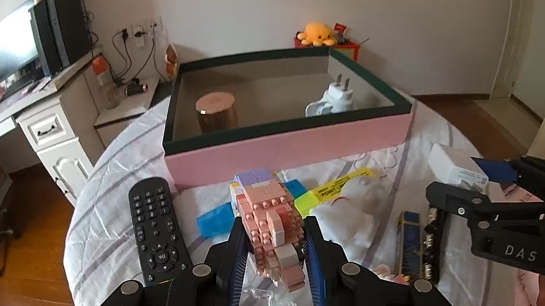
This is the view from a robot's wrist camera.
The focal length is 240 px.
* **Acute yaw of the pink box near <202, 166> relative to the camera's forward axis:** 76 degrees
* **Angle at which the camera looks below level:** 40 degrees
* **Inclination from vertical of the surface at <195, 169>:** 2 degrees
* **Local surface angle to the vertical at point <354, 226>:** 65 degrees
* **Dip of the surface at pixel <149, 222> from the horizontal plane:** 3 degrees
